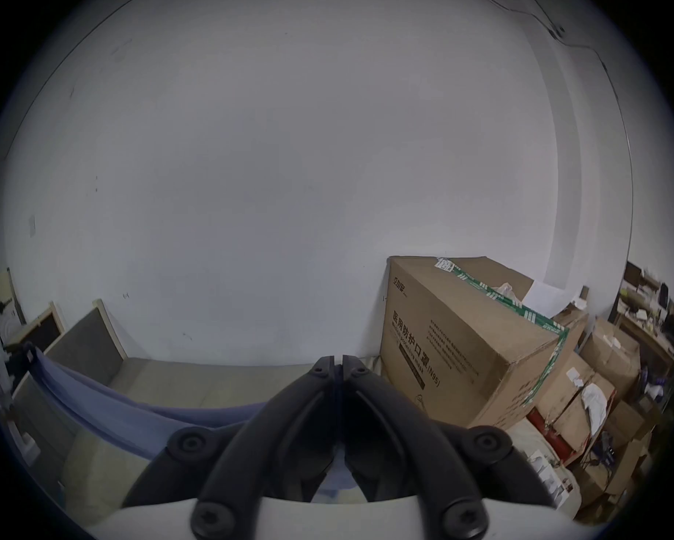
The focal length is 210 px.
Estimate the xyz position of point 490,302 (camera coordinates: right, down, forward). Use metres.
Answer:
(0.409, 0.086, 0.452)

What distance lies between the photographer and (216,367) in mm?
828

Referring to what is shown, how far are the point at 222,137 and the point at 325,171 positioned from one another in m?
0.399

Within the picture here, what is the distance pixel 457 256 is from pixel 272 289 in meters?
0.819

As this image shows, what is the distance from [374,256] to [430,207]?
313 mm

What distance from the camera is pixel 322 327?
0.869m

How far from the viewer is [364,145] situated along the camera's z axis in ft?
2.152

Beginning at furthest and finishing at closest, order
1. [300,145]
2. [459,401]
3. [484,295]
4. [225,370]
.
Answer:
[225,370] → [300,145] → [484,295] → [459,401]

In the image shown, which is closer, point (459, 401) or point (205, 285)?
point (459, 401)

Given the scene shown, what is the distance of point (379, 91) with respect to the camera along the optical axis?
0.583 metres

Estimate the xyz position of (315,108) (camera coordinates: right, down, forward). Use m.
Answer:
(-0.075, -0.567, 0.585)

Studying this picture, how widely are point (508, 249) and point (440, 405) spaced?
36.96 inches

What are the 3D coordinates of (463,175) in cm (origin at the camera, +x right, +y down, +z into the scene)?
(54.6, -41.0, 73.0)

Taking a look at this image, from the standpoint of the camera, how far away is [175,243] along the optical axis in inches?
25.99

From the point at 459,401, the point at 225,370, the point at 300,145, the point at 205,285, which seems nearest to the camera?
the point at 459,401

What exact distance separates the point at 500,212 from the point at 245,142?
1.162 metres

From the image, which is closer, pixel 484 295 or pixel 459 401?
pixel 459 401

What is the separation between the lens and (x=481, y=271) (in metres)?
0.683

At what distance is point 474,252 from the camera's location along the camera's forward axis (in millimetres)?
858

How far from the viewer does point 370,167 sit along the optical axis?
686 mm

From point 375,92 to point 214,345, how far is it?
126.6 cm

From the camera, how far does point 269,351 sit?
2.872ft

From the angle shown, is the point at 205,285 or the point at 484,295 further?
the point at 205,285
